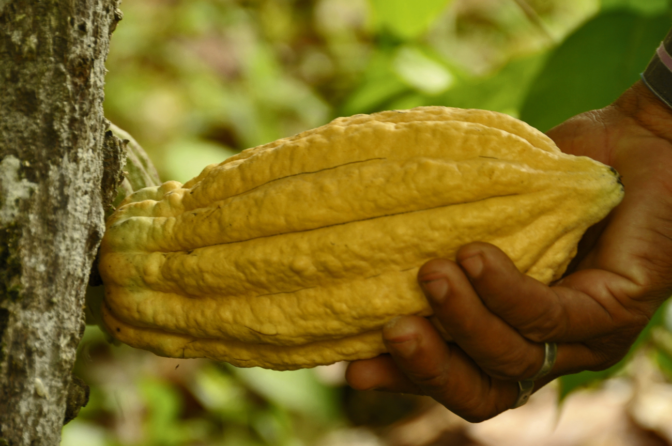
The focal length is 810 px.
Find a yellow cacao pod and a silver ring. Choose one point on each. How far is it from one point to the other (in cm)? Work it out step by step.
Yellow cacao pod: pixel (337, 232), depth ≈ 27.1 cm
Silver ring: pixel (541, 372), depth ≈ 30.2 cm
Difference across the image ≈ 9.3 cm
Depth difference = 30.2 - 27.1 = 3.1 cm
Straight-line distance = sqrt(difference across the image^2 + depth difference^2) = sqrt(9.3^2 + 3.1^2) = 9.8 cm
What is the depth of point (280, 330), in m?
0.275
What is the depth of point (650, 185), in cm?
31.2
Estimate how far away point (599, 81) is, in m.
0.414
